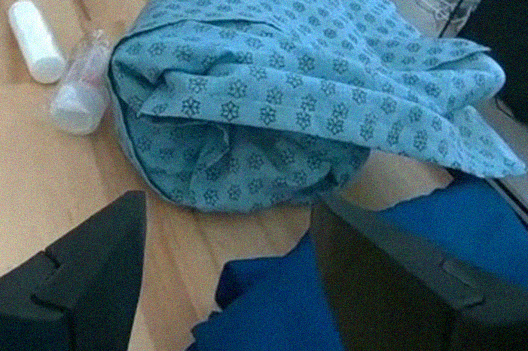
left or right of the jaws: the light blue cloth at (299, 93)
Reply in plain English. Right, I think.
